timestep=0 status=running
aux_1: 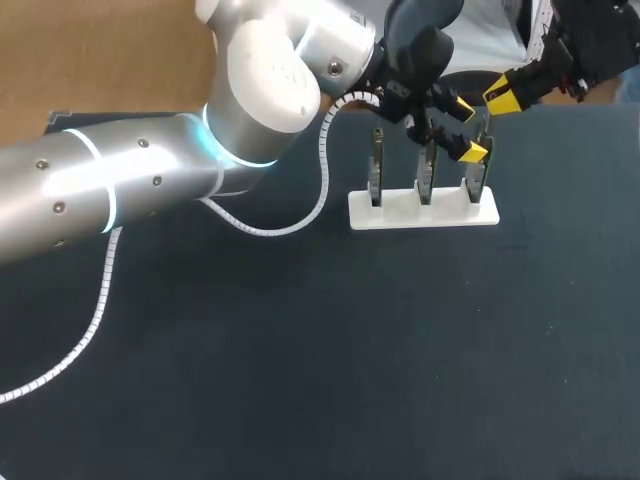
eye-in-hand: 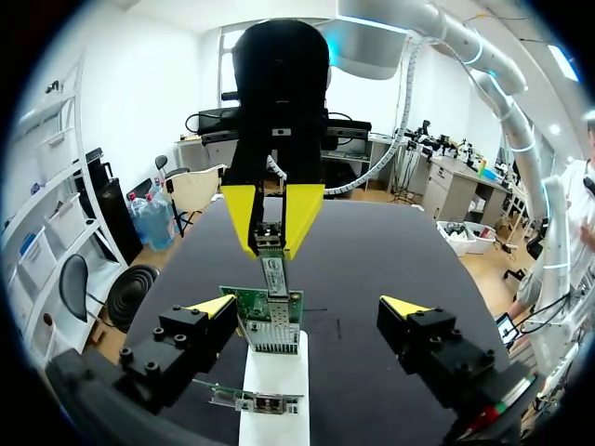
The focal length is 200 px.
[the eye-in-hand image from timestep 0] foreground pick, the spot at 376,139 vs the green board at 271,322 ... The green board at 271,322
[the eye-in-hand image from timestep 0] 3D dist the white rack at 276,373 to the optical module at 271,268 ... 16.9 centimeters
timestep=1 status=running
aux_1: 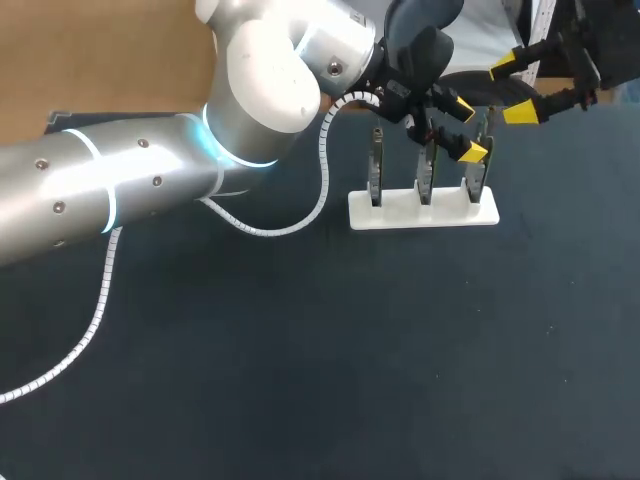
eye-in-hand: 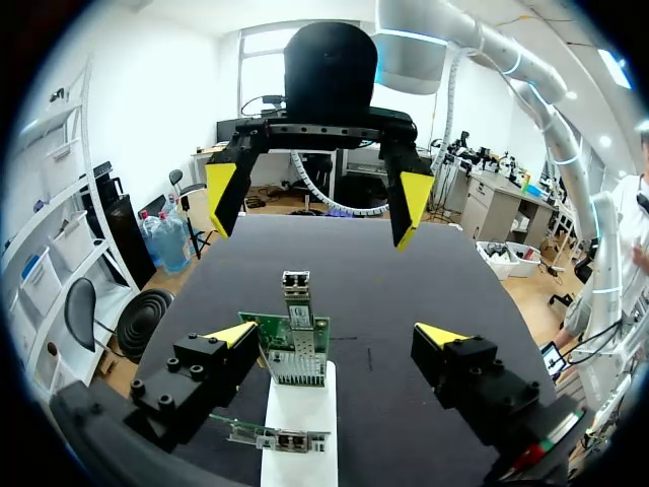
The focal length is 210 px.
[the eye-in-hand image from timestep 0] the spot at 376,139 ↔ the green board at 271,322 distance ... 245.2 centimeters
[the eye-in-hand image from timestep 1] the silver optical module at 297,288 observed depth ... 12.4 centimeters
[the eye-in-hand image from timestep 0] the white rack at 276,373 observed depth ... 19.0 centimeters
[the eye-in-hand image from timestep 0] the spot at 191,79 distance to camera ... 192.8 centimeters
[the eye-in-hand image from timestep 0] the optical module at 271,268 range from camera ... 12.3 centimeters
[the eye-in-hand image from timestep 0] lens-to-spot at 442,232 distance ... 147.6 centimeters
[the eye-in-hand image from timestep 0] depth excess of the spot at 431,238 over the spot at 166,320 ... 39.2 centimeters
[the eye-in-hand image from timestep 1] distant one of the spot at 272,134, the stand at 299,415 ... The stand at 299,415
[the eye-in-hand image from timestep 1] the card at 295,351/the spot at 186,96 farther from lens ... The spot at 186,96
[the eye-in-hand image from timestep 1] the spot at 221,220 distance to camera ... 11.5 centimeters
